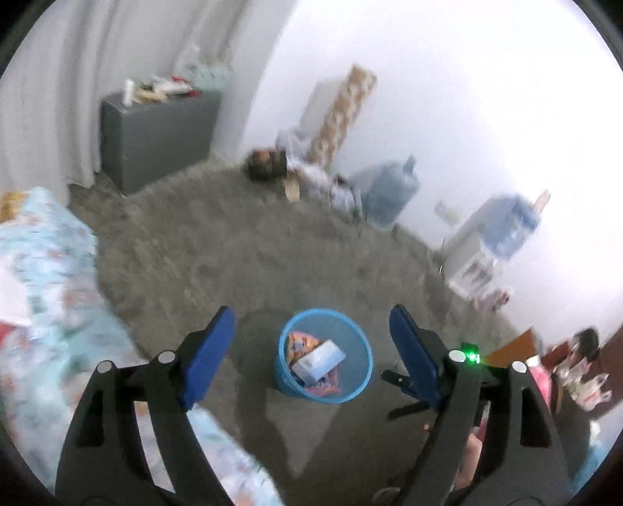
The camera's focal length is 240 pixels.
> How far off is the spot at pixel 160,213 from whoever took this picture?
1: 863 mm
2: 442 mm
1
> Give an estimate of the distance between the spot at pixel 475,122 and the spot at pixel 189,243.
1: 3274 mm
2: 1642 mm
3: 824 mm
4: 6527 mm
2
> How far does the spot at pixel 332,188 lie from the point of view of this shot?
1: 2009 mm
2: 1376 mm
2
